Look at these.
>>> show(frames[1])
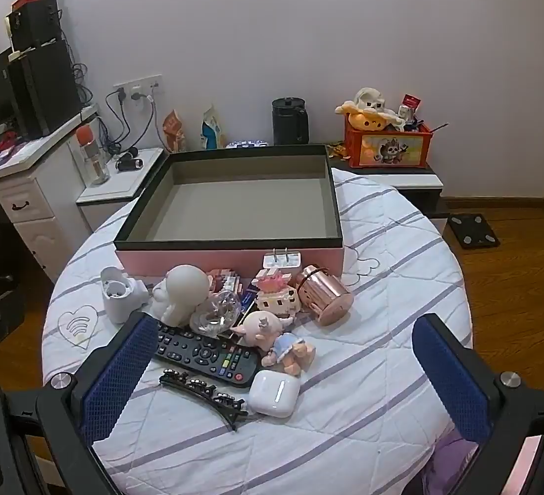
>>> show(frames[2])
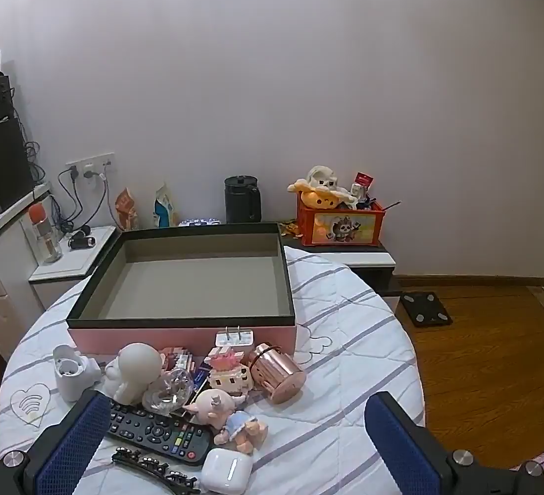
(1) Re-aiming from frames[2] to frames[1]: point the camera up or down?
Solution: down
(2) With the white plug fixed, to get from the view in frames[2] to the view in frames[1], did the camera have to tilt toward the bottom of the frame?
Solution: yes
